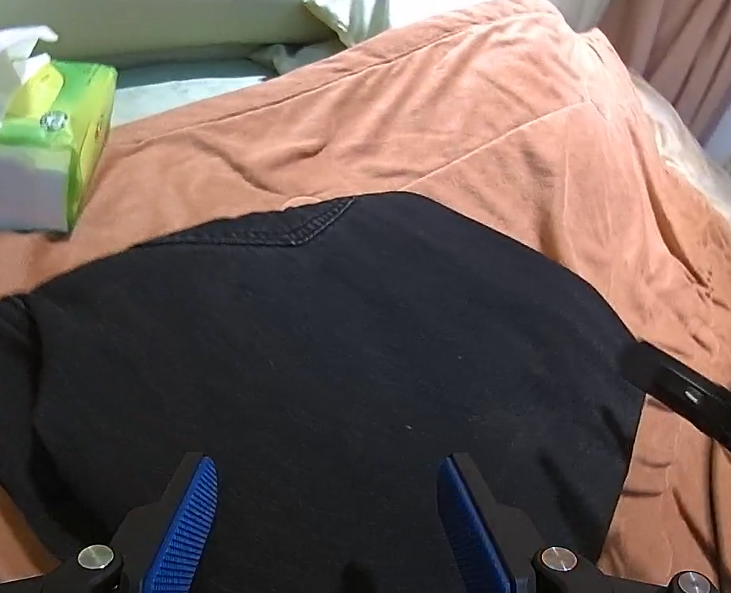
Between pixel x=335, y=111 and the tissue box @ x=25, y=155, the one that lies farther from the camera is pixel x=335, y=111.
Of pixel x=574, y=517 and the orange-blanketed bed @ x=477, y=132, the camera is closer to pixel x=574, y=517.
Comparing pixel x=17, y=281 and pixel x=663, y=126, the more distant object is pixel x=663, y=126.
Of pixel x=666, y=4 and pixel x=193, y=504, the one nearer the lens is pixel x=193, y=504.
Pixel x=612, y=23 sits 120.5 cm from the camera.
